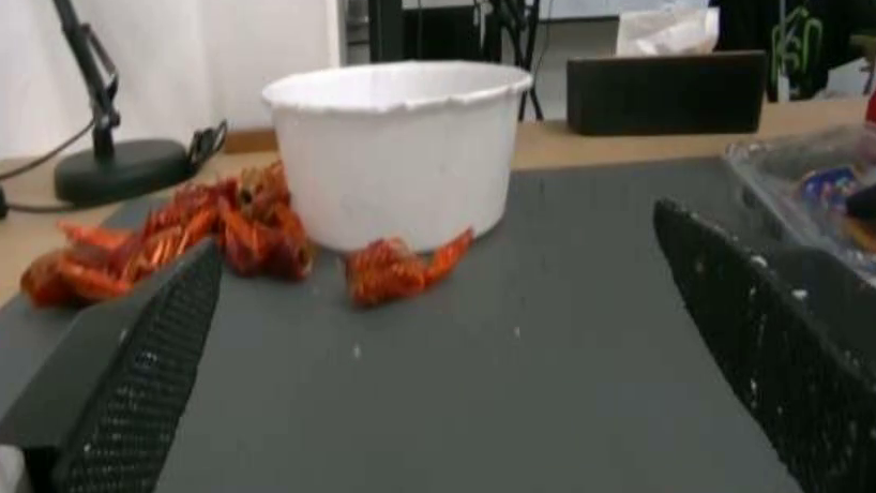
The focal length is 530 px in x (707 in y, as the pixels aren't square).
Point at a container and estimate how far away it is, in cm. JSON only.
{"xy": [396, 151], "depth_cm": 35.5}
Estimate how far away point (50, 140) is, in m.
0.745
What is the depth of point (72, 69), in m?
0.729
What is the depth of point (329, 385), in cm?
26.6
